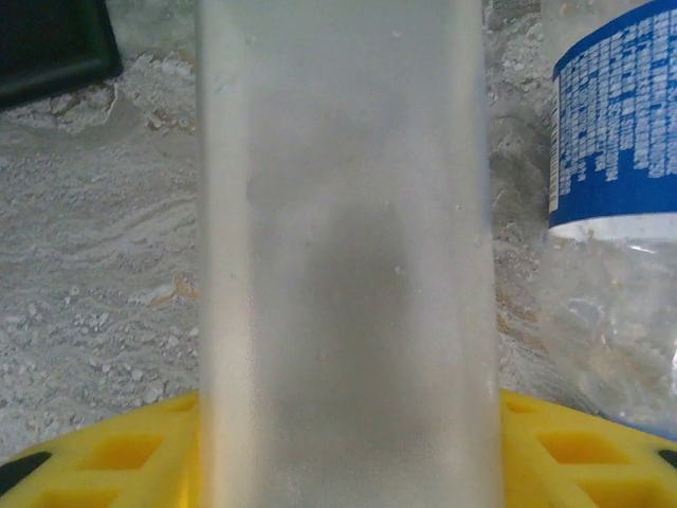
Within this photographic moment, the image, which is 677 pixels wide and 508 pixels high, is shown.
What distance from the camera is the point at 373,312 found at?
6.5 centimetres

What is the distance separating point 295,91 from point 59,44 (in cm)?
9.7

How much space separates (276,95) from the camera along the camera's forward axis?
0.068 m

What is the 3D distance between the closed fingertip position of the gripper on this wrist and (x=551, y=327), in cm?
6.8

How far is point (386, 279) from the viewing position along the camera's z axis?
0.216 ft

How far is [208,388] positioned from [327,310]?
2.4 centimetres

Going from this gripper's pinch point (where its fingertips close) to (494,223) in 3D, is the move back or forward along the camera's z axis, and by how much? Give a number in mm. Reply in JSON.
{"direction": "forward", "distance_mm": 32}

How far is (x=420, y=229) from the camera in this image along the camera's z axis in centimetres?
6.7

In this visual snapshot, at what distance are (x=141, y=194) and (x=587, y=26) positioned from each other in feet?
0.488

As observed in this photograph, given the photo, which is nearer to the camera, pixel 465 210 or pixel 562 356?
pixel 465 210

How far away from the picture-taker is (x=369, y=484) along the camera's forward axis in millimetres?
64

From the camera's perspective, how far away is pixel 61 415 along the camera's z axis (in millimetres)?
122

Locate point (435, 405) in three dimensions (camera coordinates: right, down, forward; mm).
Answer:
(14, 24, 65)

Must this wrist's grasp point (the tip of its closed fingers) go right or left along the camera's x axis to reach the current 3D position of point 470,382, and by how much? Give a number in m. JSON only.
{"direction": "right", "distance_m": 0.019}

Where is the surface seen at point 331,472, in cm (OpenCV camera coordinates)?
(-0.2, 3.4, 6.3)

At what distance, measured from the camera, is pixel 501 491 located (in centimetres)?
6.8

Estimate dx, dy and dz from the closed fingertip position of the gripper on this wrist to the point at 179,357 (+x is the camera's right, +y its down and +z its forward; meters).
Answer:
(-0.050, -0.004, 0.030)

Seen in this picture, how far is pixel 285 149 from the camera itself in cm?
6.7

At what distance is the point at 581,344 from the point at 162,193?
5.26 inches

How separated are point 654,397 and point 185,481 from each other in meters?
0.127

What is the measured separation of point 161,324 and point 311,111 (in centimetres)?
8.7

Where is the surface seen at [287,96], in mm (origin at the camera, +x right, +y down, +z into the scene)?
(-9, -26, 68)

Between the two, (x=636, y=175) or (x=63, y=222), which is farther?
(x=63, y=222)

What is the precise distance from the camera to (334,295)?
6.5cm

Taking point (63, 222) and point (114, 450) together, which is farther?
point (63, 222)
